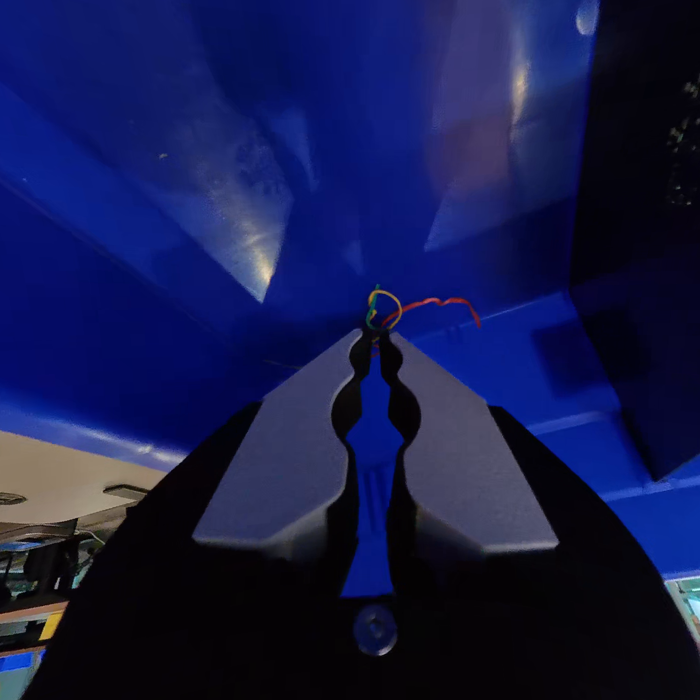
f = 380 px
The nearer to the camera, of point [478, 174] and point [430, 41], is point [430, 41].
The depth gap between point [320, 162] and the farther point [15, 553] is 3419 millimetres.
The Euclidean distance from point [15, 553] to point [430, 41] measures 4954 millimetres.
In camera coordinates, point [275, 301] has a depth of 136 millimetres.
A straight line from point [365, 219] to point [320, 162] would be 21 millimetres long.
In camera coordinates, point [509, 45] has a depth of 79 millimetres.
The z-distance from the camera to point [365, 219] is 111 millimetres.
